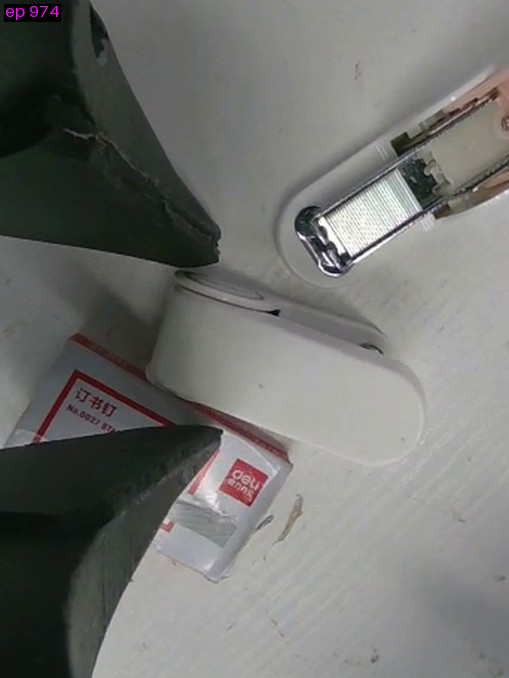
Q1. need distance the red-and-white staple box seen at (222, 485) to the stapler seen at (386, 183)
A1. approx. 87 millimetres

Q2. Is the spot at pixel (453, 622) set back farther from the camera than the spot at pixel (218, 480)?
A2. yes

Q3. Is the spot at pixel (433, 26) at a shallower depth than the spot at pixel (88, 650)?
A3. no

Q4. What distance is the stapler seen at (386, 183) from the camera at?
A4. approx. 136 millimetres

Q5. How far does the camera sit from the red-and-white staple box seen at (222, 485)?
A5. approx. 155 millimetres

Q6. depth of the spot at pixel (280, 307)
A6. approx. 144 millimetres

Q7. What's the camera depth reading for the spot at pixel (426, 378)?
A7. approx. 165 millimetres

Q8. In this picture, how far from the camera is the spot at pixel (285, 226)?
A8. approx. 153 millimetres

